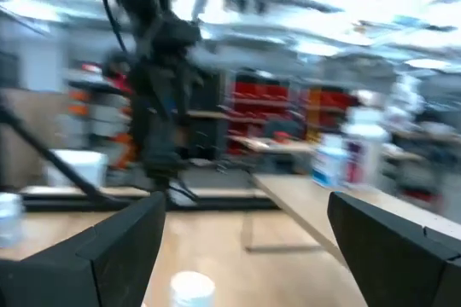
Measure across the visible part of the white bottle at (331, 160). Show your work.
Actual size: about 4.8 cm
Edges: (313, 158), (345, 163)
Apparent size = sqrt((345 - 313)^2 + (163 - 158)^2) = 32 px
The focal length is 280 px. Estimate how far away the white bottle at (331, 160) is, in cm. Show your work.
Depth = focal length * actual size / apparent size = 280 * 4.8 / 32 = 42.0 cm
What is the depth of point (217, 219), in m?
0.65
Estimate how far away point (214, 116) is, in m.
3.80
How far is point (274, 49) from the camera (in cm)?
435.1
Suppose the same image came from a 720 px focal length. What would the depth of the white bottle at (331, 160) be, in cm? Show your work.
Depth = focal length * actual size / apparent size = 720 * 4.8 / 32 = 108.0 cm
